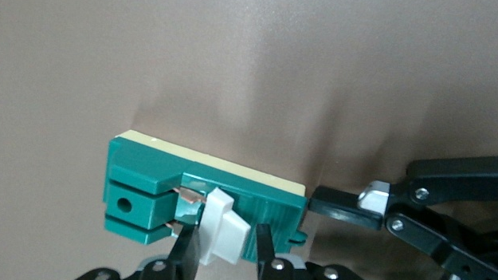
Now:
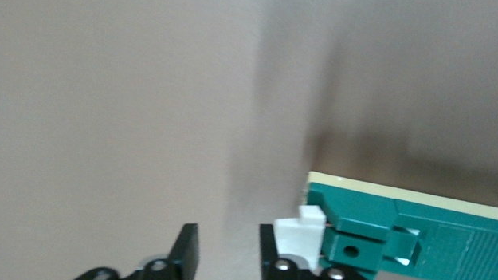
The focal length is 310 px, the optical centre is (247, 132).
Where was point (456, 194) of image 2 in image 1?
[262, 166]
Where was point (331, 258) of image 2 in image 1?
[106, 210]
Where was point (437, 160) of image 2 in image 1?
[244, 129]
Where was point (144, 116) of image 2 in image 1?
out of view
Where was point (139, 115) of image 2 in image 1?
out of view
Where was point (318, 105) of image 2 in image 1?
[136, 60]
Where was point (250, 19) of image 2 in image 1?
out of view
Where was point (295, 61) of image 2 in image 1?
[114, 12]
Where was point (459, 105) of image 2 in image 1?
[261, 72]
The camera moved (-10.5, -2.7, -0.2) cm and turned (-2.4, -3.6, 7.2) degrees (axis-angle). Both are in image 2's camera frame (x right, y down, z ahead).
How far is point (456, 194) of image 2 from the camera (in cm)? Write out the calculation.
In image 1: (262, 166)
Lens distortion: small
With the camera's turn undone = (262, 166) rotated by (2.4, 3.6, -7.2) degrees = (285, 150)
Parallax in x = 285 - 456 = -171 px
Pixels from centre = 285 - 247 = 38 px
Depth = (focal length * move right - pixels from centre * move ahead) / parallax = (310 * (-10.5) - 38 * (-0.2)) / (-171) = (-3255 - (-7.6)) / (-171) = -3247.4 / (-171) = 19.0 cm
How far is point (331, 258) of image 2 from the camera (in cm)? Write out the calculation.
In image 1: (106, 210)
Lens distortion: small
With the camera's turn undone = (106, 210) rotated by (2.4, 3.6, -7.2) degrees = (140, 210)
Parallax in x = 140 - 331 = -191 px
Pixels from centre = 140 - 247 = -107 px
Depth = (focal length * move right - pixels from centre * move ahead) / parallax = (310 * (-10.5) - (-107) * (-0.2)) / (-191) = (-3255 - 21.4) / (-191) = -3276.4 / (-191) = 17.2 cm
